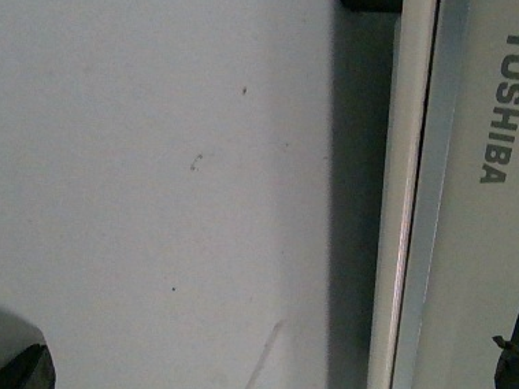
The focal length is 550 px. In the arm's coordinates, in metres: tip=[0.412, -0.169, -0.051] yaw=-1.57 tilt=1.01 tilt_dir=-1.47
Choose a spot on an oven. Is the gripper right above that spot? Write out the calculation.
Oven: at (453, 352)
Where the gripper would land: (138, 301)
Error right in the picture ~ 0.082 m
Error up in the picture ~ -0.041 m
Picture right, in the arm's axes = (cos(yaw), sin(yaw)) = (cos(-1.57), sin(-1.57)) = (0.001, -1.000)
Picture up, in the arm's axes = (-sin(yaw), cos(yaw)) = (1.000, 0.001)
Move = error right * picture right + error up * picture up = 0.082 * (0.001, -1.000) + (-0.041) * (1.000, 0.001) = (-0.041, -0.082) m
Target = tip + move = (0.412, -0.169) + (-0.041, -0.082) = (0.371, -0.251) m
Length of the move = sqrt((-0.041)**2 + (-0.082)**2) = 0.092 m
Lined up (within 0.02 m)? 0.092 >= 0.02, so no
